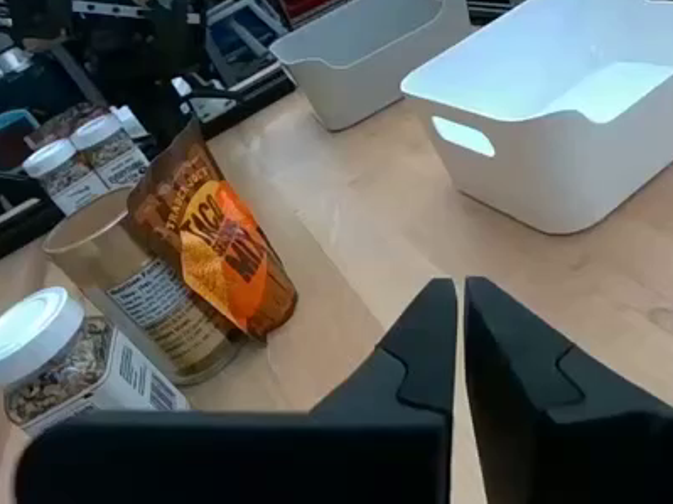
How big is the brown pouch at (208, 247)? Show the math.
Real size ≈ 12.1 cm
Edges: (155, 161), (263, 337)
Apparent size = √((263 - 155)² + (337 - 161)²) = 206 px
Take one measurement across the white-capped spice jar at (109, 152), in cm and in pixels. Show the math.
Real size ≈ 4.2 cm
Edges: (93, 166), (130, 137)
Apparent size = √((130 - 93)² + (166 - 137)²) = 47 px
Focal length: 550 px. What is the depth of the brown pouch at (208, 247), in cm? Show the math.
Distance from the camera = focal length × real size / apparent size = 550 × 12.1 / 206 = 32.3 cm
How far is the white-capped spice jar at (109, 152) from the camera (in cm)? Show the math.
Distance from the camera = focal length × real size / apparent size = 550 × 4.2 / 47 = 49.1 cm
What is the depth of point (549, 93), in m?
0.423
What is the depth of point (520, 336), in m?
0.077
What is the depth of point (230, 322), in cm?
32.5
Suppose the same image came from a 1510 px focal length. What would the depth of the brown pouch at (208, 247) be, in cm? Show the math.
Distance from the camera = focal length × real size / apparent size = 1510 × 12.1 / 206 = 88.7 cm
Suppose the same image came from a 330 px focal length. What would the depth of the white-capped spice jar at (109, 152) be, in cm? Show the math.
Distance from the camera = focal length × real size / apparent size = 330 × 4.2 / 47 = 29.5 cm
